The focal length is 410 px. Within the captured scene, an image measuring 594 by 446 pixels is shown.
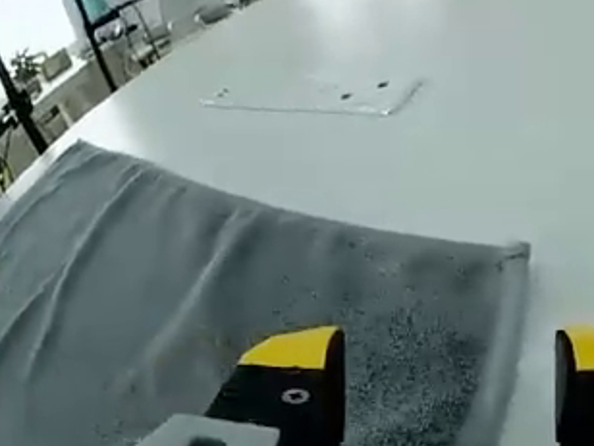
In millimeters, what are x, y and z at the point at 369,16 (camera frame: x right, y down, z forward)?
(86, -279, 502)

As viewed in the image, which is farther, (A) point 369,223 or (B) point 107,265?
(B) point 107,265

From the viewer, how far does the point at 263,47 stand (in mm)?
574

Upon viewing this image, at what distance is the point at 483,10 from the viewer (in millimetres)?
383

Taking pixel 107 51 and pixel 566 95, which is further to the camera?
pixel 107 51

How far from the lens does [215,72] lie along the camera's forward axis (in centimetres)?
57.2

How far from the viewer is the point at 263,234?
24.7 centimetres

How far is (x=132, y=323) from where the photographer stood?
240 mm

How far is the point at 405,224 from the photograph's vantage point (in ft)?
0.684

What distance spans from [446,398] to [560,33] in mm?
337

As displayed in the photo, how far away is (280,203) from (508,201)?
142 millimetres

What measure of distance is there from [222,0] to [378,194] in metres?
3.225

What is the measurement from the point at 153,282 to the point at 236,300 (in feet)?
0.248

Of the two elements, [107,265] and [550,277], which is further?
[107,265]

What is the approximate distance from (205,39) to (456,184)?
0.760 meters

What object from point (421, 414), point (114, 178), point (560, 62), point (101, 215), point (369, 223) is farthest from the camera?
point (114, 178)

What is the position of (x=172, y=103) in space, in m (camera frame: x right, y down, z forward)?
(-0.183, -0.154, 0.542)

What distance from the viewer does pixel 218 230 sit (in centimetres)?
26.9

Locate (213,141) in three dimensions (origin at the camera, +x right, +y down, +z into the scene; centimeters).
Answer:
(-8.3, -7.3, 38.3)

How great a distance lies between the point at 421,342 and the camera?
0.156m

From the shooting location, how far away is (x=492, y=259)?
166 mm

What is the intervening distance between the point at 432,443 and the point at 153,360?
6.05 inches

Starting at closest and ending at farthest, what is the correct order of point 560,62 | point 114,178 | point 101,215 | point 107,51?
point 560,62
point 101,215
point 114,178
point 107,51
